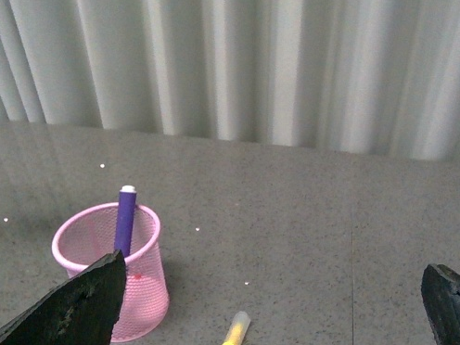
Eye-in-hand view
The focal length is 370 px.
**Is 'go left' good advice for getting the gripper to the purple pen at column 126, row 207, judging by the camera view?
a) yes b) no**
a) yes

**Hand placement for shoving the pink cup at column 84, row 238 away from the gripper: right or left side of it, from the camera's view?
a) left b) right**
b) right

